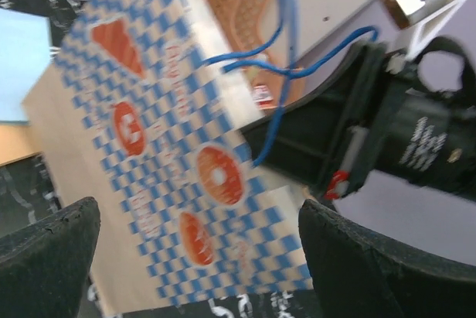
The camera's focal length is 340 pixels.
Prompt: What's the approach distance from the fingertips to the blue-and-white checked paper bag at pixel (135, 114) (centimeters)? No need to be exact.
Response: approx. 14 centimeters

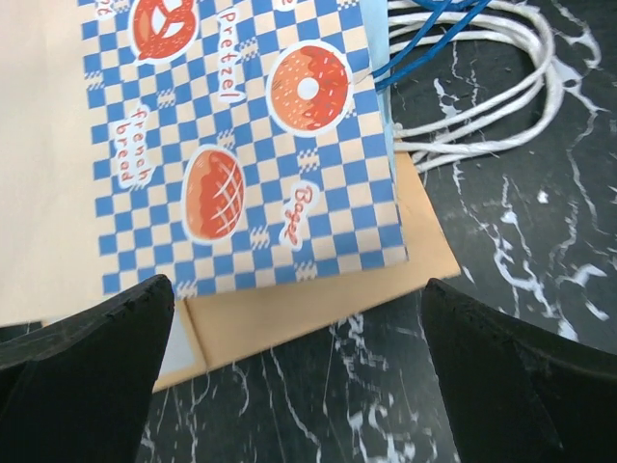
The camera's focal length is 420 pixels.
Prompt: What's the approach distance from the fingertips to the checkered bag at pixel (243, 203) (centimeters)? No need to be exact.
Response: approx. 8 centimeters

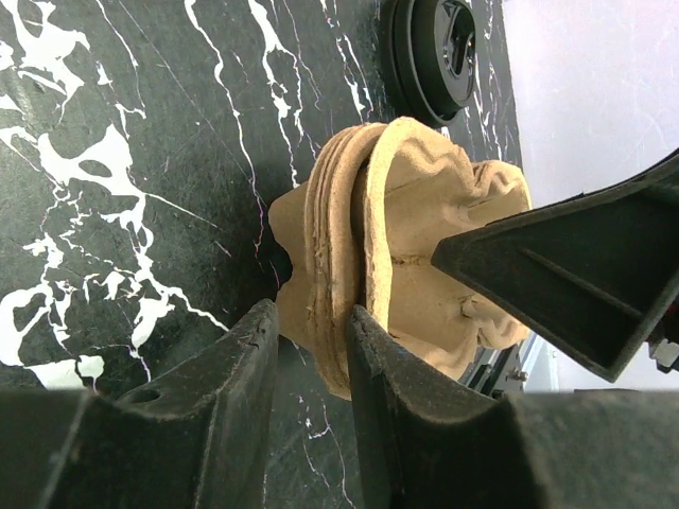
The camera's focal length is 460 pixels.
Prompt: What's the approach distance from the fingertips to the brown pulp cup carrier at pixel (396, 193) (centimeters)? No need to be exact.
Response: approx. 7 centimeters

